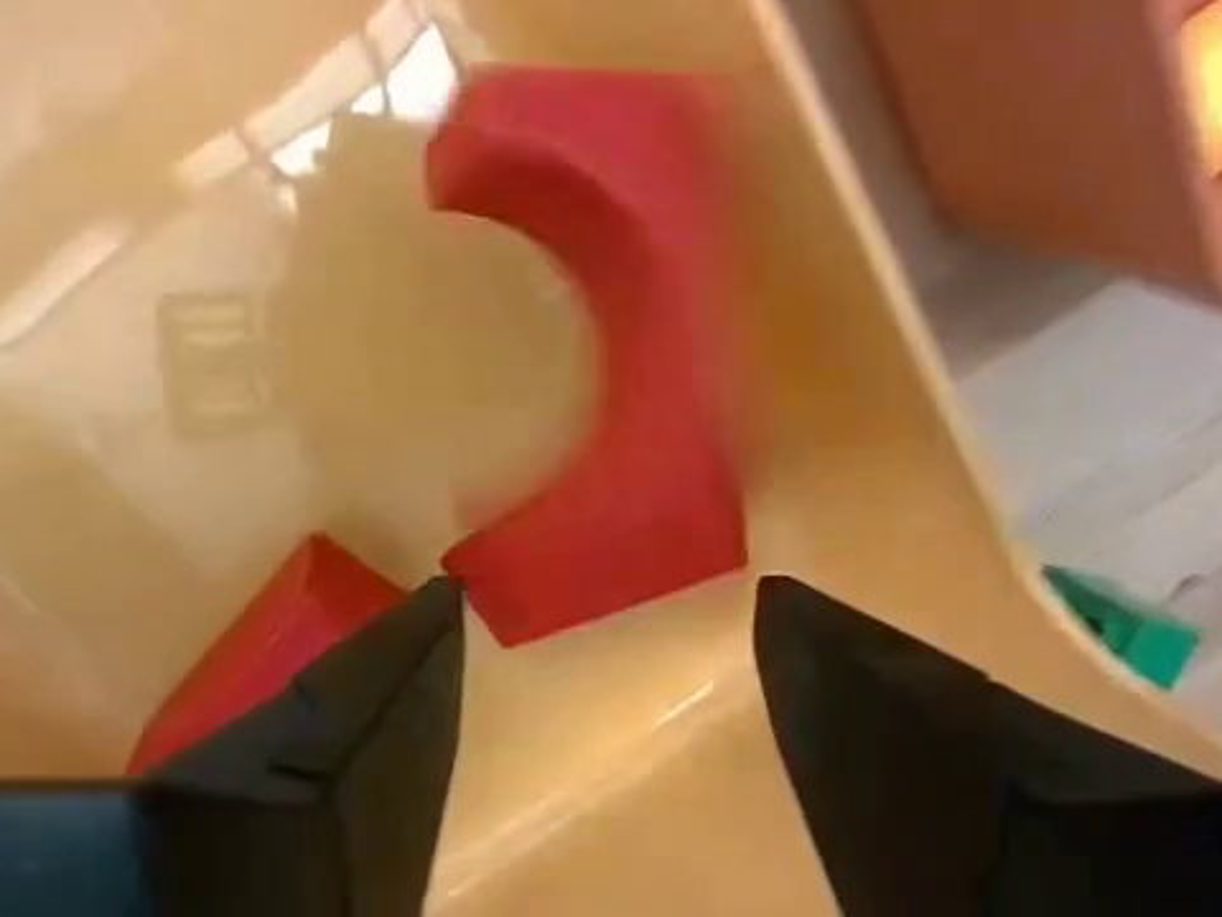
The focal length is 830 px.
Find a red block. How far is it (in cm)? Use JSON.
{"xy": [329, 594], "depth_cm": 14.7}
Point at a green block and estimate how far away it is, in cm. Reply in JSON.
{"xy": [1154, 640], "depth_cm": 19.4}
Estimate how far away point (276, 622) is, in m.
0.143
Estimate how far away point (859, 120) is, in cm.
16.8
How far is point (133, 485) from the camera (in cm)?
16.0
